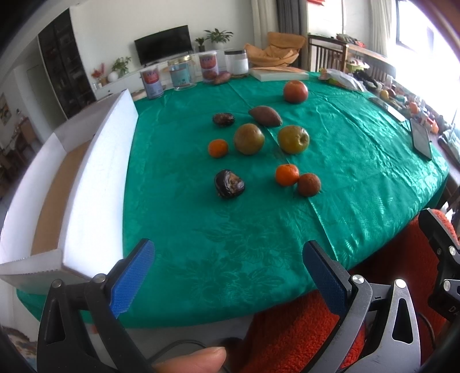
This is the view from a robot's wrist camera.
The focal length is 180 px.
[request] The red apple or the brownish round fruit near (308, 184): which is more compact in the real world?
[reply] The brownish round fruit
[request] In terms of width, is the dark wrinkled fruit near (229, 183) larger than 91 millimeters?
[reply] No
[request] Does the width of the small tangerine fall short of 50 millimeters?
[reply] Yes
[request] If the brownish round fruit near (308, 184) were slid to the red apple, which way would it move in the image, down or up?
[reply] Up
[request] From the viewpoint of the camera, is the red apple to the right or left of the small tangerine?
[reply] Right
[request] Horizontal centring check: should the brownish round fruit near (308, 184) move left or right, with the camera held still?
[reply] Left
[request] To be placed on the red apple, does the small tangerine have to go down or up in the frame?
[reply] Up
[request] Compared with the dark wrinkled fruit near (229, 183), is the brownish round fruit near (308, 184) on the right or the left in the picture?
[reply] Right
